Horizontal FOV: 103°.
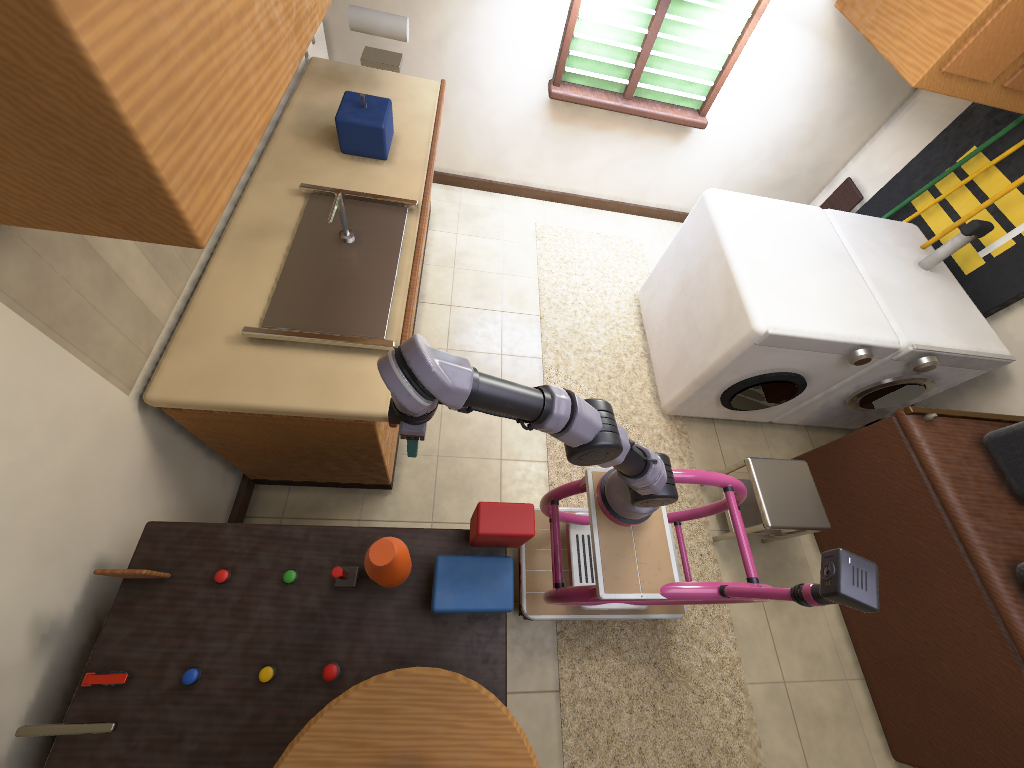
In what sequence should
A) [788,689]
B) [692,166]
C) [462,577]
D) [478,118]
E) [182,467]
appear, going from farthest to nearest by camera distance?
[692,166]
[478,118]
[788,689]
[182,467]
[462,577]

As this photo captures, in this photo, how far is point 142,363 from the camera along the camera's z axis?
1.262m

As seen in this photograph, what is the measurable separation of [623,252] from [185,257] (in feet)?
9.630

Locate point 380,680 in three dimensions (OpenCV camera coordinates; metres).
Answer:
(-0.269, 0.607, 0.834)

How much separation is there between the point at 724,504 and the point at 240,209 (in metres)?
2.331

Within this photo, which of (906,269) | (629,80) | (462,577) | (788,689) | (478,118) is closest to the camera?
(462,577)

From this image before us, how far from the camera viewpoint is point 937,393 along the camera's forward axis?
2433 mm

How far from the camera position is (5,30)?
0.458 m

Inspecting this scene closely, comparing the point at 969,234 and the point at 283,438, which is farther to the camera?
the point at 969,234

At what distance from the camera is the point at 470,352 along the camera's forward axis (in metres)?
2.651

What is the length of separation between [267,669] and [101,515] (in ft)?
2.184

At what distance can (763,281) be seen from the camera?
6.692 ft

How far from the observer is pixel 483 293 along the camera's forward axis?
291.7 cm

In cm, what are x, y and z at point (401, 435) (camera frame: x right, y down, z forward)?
(-17.4, 8.1, 64.4)

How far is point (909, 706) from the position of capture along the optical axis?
6.231 ft

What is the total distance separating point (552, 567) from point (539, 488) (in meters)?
0.595

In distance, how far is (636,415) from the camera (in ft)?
8.639

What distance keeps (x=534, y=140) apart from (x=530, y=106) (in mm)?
245

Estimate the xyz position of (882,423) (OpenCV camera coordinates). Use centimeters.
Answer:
(192.6, 20.5, 211.9)

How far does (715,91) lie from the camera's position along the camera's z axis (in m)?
2.771

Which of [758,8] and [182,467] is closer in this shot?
[182,467]

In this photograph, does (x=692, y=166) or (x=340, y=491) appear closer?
(x=340, y=491)

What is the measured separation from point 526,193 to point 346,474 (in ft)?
9.035
